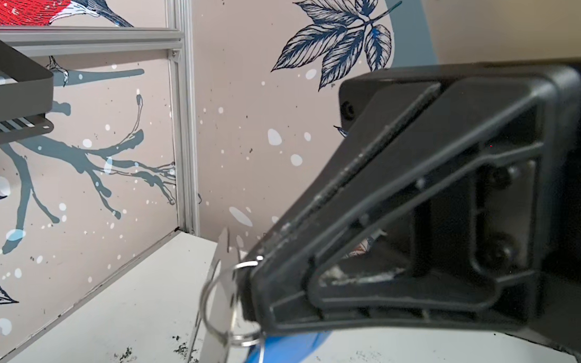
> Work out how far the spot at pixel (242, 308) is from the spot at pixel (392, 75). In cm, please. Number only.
9.3
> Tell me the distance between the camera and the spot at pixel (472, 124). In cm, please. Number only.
9.7
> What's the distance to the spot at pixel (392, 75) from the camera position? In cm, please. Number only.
13.7
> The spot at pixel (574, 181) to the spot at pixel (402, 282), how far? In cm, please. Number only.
4.7
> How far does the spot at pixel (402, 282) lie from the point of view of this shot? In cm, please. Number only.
11.3
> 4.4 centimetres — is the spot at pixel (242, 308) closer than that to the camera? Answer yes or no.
No
